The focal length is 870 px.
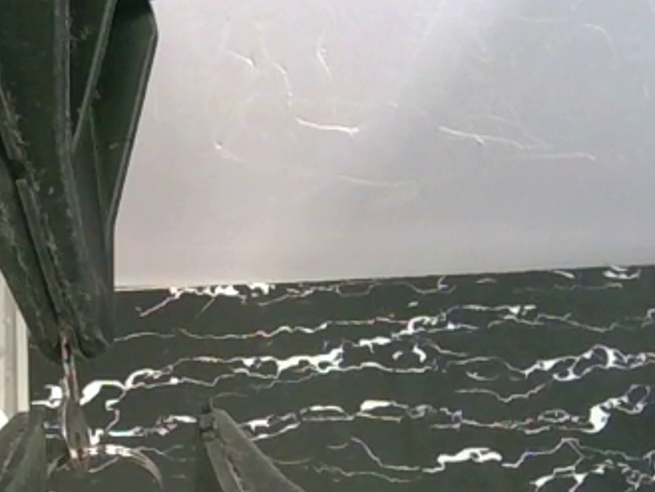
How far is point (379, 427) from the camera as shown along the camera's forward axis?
2.365 ft

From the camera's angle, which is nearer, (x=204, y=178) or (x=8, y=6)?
(x=8, y=6)

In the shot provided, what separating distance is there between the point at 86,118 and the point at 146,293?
2.096 ft

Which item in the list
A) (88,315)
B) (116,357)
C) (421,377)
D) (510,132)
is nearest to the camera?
(88,315)

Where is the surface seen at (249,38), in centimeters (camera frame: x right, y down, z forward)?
(-6.3, -16.2, 69.5)

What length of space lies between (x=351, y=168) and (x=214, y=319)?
18.3 centimetres

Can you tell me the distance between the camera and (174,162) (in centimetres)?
75.3

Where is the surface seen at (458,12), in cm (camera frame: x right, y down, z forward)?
(9.7, -18.0, 73.0)

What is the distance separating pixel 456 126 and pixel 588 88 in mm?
112

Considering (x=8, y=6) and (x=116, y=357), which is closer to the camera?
(x=8, y=6)

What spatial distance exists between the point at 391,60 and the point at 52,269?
0.622 m

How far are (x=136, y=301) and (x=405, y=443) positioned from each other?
0.862 ft

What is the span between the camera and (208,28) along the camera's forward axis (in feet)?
2.222

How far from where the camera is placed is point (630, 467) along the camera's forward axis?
74.6 cm

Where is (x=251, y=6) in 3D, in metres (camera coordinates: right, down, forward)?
(-0.060, -0.181, 0.676)

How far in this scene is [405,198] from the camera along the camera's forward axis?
849 mm

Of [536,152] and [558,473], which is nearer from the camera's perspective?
[558,473]

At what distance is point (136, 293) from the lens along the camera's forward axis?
0.778m

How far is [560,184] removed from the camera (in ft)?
2.899

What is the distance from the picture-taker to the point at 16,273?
0.147m

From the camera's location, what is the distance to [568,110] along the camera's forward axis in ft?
2.709

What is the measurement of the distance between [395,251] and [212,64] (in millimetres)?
275

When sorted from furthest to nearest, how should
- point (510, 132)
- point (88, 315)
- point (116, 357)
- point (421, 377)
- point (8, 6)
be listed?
1. point (510, 132)
2. point (421, 377)
3. point (116, 357)
4. point (88, 315)
5. point (8, 6)
